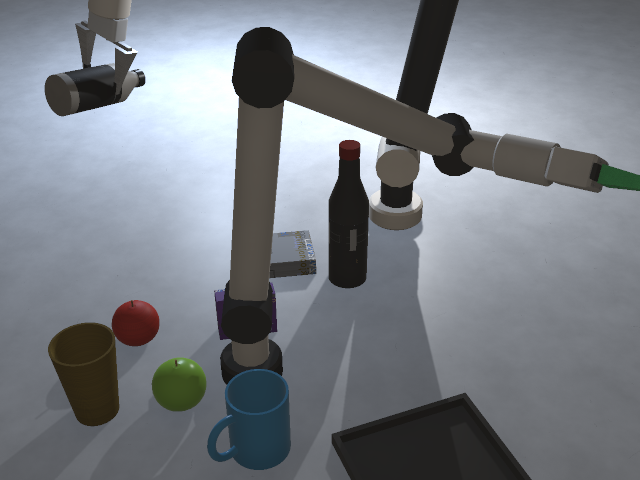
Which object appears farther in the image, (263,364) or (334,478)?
(263,364)

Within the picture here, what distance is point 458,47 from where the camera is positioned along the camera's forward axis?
6.702 ft

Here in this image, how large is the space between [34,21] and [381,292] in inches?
61.47

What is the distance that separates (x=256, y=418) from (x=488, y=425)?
288 millimetres

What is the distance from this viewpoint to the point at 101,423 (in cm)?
96.6

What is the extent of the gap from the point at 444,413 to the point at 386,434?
8.2 centimetres

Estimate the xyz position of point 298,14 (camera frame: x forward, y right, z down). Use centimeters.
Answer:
(227.2, -6.3, -65.9)

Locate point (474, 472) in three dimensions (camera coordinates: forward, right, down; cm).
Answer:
(90.1, 17.9, 26.9)

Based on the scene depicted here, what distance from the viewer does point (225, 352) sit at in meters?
1.025

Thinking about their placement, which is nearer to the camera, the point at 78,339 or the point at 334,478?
the point at 334,478

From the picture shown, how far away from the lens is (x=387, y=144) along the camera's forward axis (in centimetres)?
127.1

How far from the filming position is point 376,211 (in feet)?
4.330

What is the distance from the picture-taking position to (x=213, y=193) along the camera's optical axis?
1.431 metres

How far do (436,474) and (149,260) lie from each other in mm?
595

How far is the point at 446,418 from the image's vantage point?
96.9 centimetres

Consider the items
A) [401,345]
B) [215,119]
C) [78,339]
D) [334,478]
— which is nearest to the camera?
[334,478]

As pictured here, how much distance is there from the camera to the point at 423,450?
0.928 metres
